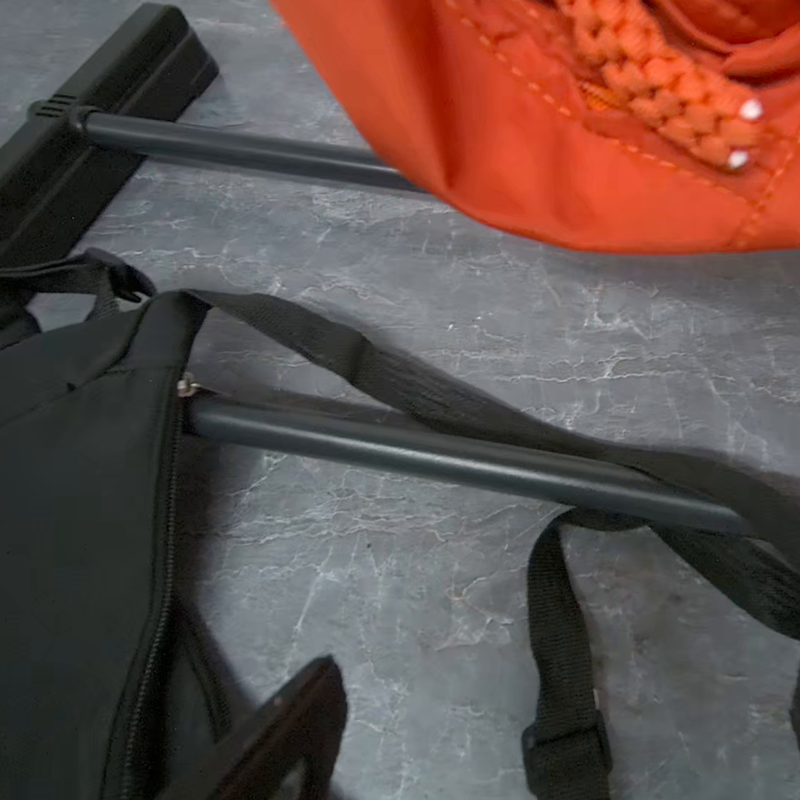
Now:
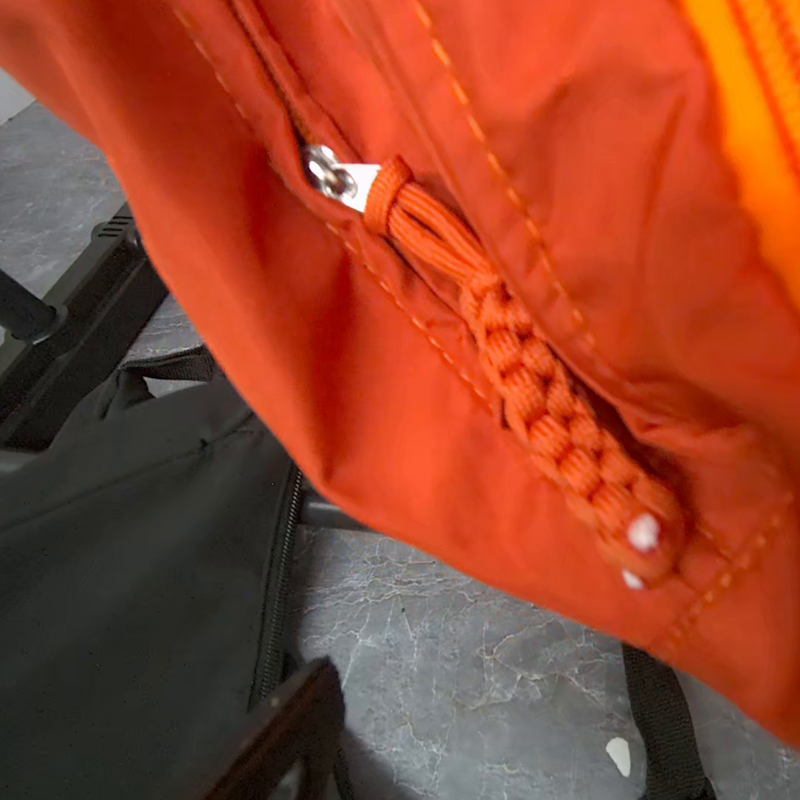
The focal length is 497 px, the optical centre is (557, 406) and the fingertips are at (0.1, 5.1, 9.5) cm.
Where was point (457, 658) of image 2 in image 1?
[424, 598]
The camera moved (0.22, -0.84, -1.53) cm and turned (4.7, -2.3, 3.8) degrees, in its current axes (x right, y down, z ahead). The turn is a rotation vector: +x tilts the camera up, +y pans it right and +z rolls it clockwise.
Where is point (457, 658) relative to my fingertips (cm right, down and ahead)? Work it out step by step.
Same point in image 1: (424, 598)
Lens distortion: small
Without the rotation = (424, 598) rotated by (-4.7, 2.3, -3.8) degrees = (455, 652)
Parallax in y = 652 - 658 = -6 px, too small to triangulate
Depth by eye ≈ 22.1 cm
Right of the camera ≈ -4.5 cm
Down from the camera ≈ 10.5 cm
From the fingertips = (right, down, depth) - fingertips = (-4.5, 10.5, 22.1) - (0.1, 5.1, 9.5) = (-4.6, 5.4, 12.6) cm
Between the fingers? no
